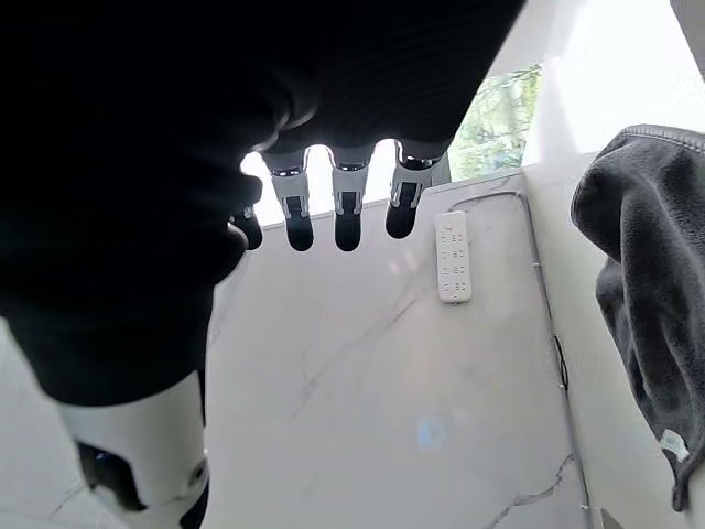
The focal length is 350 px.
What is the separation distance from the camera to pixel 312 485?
0.664 meters

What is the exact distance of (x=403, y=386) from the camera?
2.186 ft

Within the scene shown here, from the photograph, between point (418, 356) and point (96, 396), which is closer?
point (96, 396)

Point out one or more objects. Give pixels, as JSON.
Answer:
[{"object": "grey cloth", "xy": [649, 321]}]

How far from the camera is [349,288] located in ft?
2.373

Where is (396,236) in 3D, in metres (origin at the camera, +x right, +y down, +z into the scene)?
(0.033, -0.025, 0.191)

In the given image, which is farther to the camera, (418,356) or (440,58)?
(418,356)

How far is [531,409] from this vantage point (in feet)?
1.980

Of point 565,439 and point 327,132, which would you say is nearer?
point 327,132

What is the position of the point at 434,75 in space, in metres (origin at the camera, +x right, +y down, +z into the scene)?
(0.020, -0.042, 0.071)

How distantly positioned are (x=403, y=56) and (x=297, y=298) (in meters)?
0.682

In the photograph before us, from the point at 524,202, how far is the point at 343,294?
0.397 meters

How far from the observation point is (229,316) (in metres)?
0.751

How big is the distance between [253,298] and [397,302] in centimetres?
30.4

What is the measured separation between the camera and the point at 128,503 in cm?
7.0

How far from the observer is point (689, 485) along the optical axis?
0.233m

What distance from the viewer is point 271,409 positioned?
0.705 meters
